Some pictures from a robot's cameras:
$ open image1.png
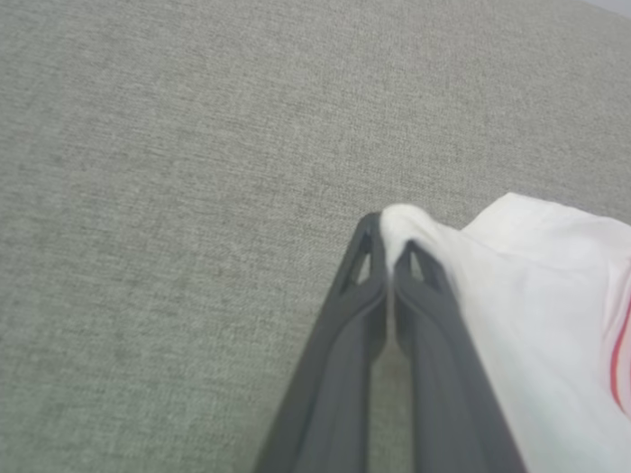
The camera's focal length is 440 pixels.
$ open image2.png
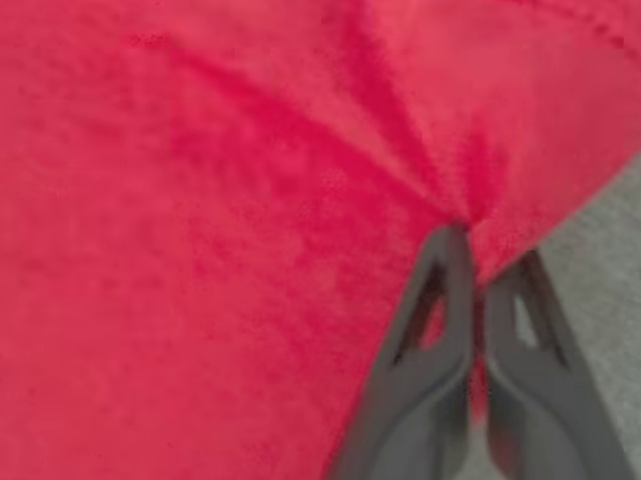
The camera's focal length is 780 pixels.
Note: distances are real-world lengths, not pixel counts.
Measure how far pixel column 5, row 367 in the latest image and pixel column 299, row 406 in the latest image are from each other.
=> 0.063 metres
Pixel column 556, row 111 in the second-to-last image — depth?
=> 0.219 metres
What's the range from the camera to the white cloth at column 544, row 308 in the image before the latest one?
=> 0.148 metres
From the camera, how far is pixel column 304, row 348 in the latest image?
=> 0.154 metres
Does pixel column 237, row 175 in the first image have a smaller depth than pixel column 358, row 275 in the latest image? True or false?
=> False
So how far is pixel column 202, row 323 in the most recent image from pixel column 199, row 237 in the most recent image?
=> 0.017 metres
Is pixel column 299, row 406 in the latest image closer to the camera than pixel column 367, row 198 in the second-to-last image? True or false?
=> True
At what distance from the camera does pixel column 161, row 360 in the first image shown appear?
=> 0.140 metres
